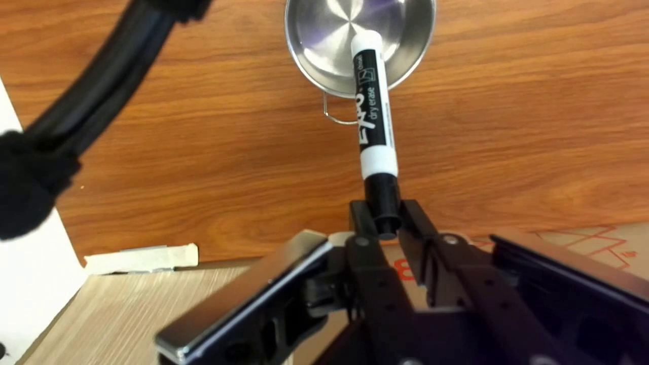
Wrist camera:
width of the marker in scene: 0.017 m
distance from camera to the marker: 0.173 m
